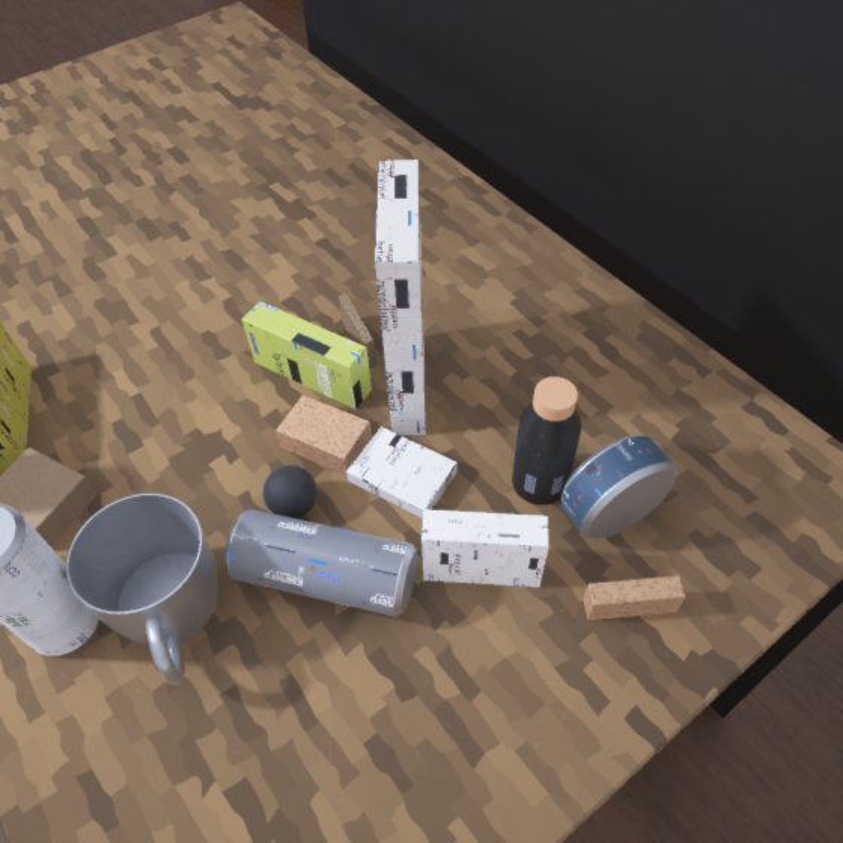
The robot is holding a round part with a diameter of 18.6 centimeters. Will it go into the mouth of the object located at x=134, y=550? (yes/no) no
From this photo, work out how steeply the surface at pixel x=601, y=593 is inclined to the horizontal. approximately 1°
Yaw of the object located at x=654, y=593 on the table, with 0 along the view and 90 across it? approximately 87°
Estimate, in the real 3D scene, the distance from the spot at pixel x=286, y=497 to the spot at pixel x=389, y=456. approximately 9.4 centimeters
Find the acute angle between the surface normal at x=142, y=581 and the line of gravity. approximately 0°
